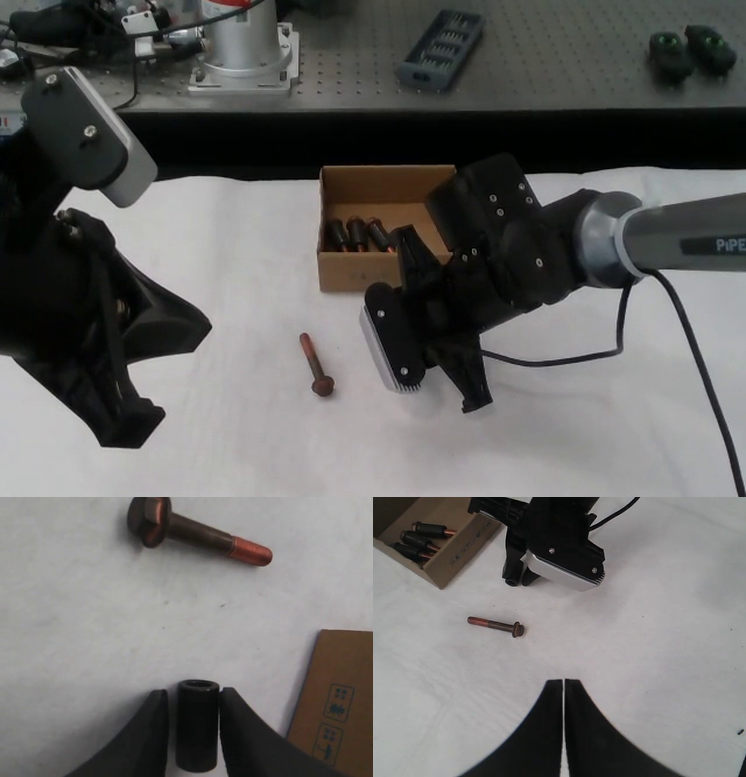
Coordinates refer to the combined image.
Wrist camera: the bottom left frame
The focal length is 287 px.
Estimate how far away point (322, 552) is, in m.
0.156
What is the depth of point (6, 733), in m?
0.090
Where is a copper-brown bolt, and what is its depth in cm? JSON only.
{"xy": [195, 533], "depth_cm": 11.0}
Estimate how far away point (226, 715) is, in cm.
10.3
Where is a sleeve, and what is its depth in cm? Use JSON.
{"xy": [197, 730], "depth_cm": 11.0}
